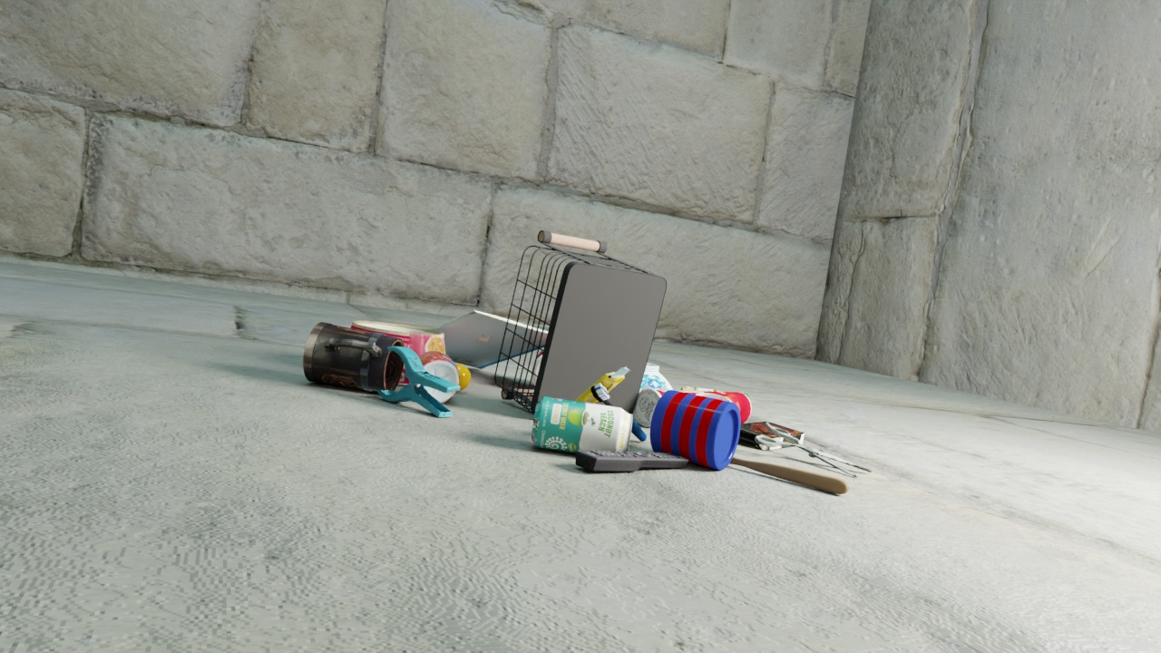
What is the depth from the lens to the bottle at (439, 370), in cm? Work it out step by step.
Edges: (436, 351), (446, 402)
Real span across the line of sight ~ 7.0 cm
Span in the image = sqrt((446 - 436)**2 + (402 - 351)**2) = 52 px
Focal length ~ 830 px
Depth = focal length * real span / span in the image = 830 * 7.0 / 52 = 111.7 cm
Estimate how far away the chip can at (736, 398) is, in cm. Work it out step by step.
Edges: (634, 408), (751, 401)
Real span across the line of sight ~ 16.8 cm
Span in the image = sqrt((751 - 634)**2 + (408 - 401)**2) = 117 px
Depth = focal length * real span / span in the image = 830 * 16.8 / 117 = 119.2 cm
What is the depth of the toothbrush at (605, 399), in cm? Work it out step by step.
Edges: (591, 385), (647, 437)
Real span across the line of sight ~ 8.5 cm
Span in the image = sqrt((647 - 591)**2 + (437 - 385)**2) = 76 px
Depth = focal length * real span / span in the image = 830 * 8.5 / 76 = 92.8 cm
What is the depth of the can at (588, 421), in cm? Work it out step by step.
Edges: (533, 421), (631, 434)
Real span across the line of sight ~ 10.4 cm
Span in the image = sqrt((631 - 533)**2 + (434 - 421)**2) = 99 px
Depth = focal length * real span / span in the image = 830 * 10.4 / 99 = 87.2 cm
